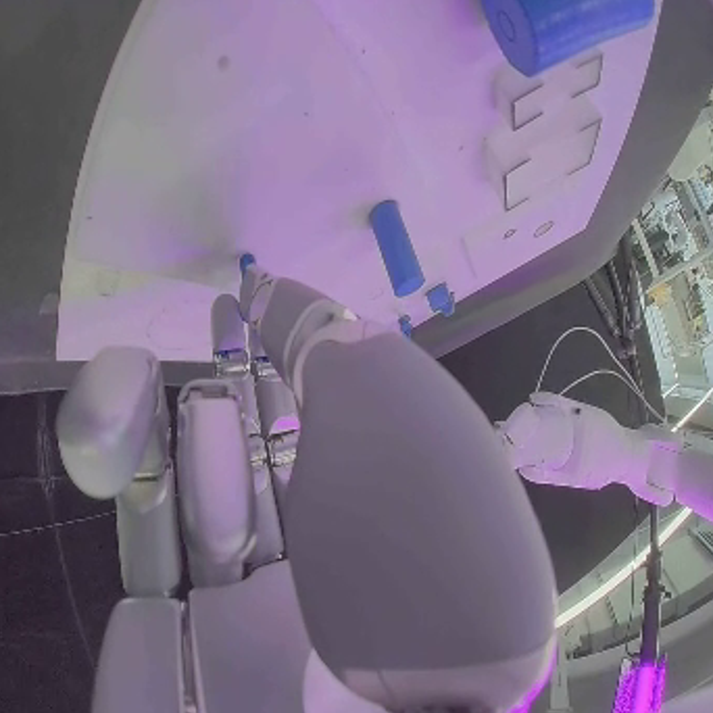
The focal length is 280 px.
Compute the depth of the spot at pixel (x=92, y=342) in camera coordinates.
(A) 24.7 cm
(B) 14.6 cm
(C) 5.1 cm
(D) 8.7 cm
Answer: B
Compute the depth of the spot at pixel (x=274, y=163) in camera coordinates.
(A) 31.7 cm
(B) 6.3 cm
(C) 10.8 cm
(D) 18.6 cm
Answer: C
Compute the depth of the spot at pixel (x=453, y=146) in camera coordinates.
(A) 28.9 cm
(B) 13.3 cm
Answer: B
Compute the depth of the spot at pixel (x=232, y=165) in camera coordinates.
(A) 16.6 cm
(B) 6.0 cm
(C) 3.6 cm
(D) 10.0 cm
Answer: D
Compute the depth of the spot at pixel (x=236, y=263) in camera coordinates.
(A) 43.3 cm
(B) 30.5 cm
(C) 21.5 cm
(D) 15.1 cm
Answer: D
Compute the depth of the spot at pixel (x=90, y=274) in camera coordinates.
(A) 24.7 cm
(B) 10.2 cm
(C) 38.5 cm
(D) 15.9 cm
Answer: B
